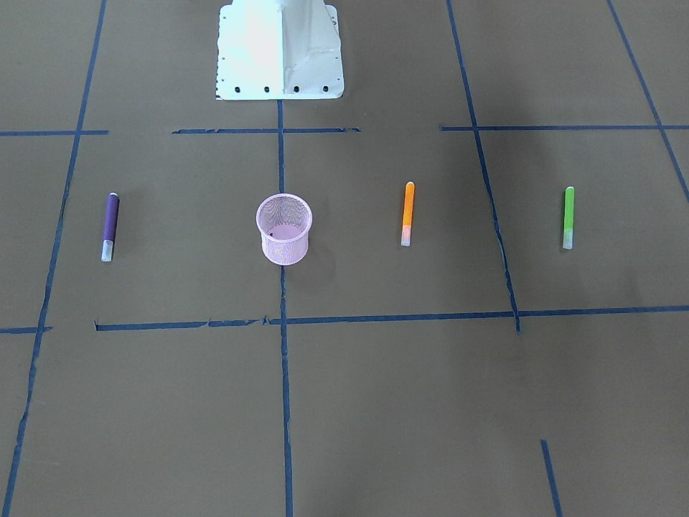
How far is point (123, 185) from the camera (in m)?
0.93
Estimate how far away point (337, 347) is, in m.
0.82
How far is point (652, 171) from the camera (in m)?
1.00
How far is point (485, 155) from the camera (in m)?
1.00
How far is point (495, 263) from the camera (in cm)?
89.2
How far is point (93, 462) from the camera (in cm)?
73.2
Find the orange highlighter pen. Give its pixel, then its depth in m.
(408, 214), 0.921 m
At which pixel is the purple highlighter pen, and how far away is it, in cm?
(113, 206), 90.1 cm
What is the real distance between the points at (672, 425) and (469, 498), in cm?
35.5
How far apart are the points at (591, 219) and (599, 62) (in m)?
0.42
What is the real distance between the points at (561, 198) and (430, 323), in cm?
37.9
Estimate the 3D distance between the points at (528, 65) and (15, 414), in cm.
119.6
